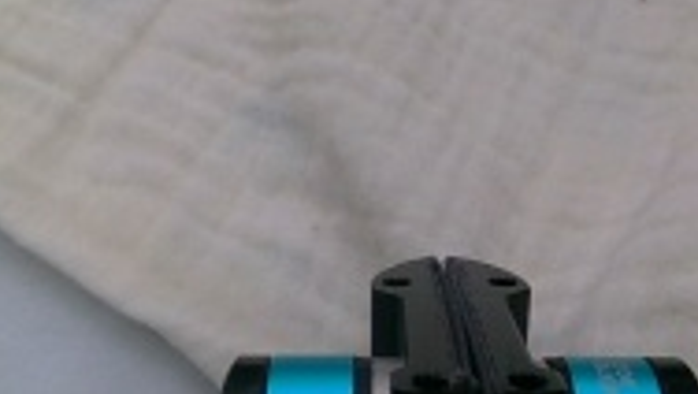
Q: How far off is the surface at 543,53 from whoever took this picture?
[A] 31.1 cm [B] 15.3 cm
A: B
Q: Which is at less depth: the surface at 436,310 or the surface at 146,135?
[A] the surface at 146,135 [B] the surface at 436,310
A: B
Q: Is the surface at 272,65 set back farther from the camera than the surface at 454,328?
[A] Yes [B] No
A: A
Q: Is the separation between the surface at 224,161 and the camera under 30 cm?
[A] Yes [B] No
A: A
